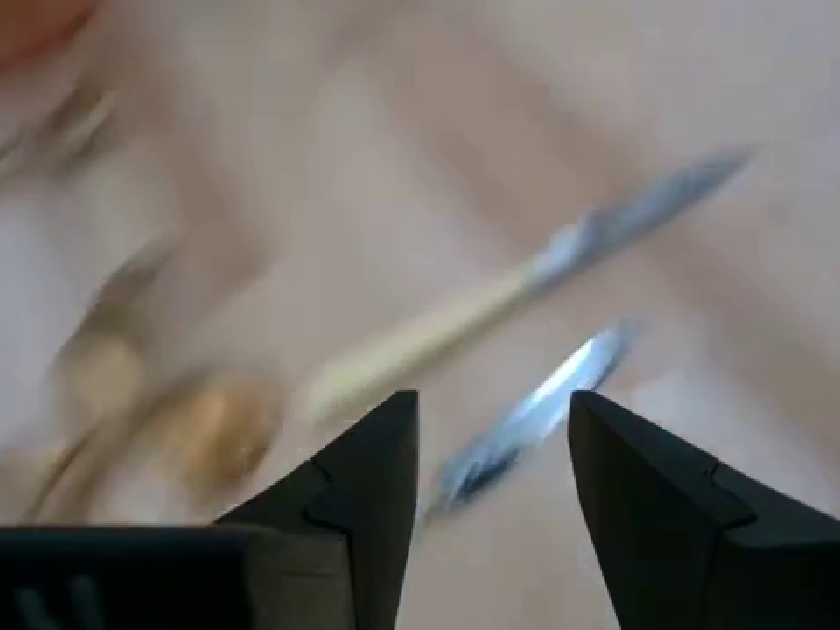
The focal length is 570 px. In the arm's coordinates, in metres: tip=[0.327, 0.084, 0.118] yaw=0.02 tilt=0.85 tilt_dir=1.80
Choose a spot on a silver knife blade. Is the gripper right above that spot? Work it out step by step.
Silver knife blade: pixel (485, 461)
Spot straight below the gripper: (551, 504)
Offset right in the image ≈ -0.025 m
Offset up in the image ≈ 0.017 m
Image right, in the arm's axes = (cos(yaw), sin(yaw)) = (cos(0.02), sin(0.02)) = (1.000, 0.020)
Image up, in the arm's axes = (-sin(yaw), cos(yaw)) = (-0.020, 1.000)
Move = offset right × image right + offset up × image up = -0.025 × (1.000, 0.020) + 0.017 × (-0.020, 1.000) = (-0.025, 0.017) m
New position = tip + move = (0.327, 0.084) + (-0.025, 0.017) = (0.302, 0.101) m
Distance to move = √((-0.025)² + 0.017²) = 0.030 m
Lined up (within 0.02 m)? 0.030 ≥ 0.02, so no
